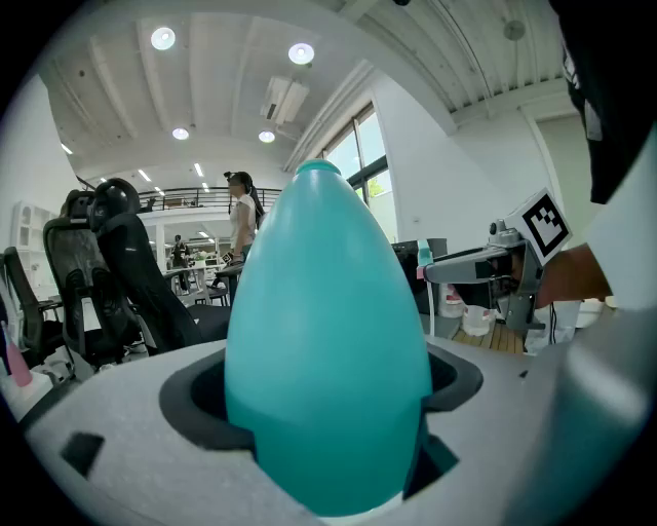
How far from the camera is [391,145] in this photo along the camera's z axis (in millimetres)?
2396

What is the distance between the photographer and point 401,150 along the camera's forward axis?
225.2 cm

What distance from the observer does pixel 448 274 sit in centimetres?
15.7

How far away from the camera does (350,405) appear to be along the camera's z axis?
62 millimetres

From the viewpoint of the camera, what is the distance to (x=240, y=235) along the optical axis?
3.568ft

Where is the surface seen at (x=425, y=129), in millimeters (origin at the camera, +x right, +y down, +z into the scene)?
(1555, -2128, 1795)

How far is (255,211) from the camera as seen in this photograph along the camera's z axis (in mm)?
1243

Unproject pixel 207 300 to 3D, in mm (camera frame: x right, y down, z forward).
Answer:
(-1346, 431, 1442)

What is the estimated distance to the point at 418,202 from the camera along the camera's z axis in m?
2.236

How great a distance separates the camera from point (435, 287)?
4.996ft

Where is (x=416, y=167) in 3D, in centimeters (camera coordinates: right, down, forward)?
(143.9, -154.9, 212.4)

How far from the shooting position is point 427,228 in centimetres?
217.6

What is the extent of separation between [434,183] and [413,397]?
2.746 metres
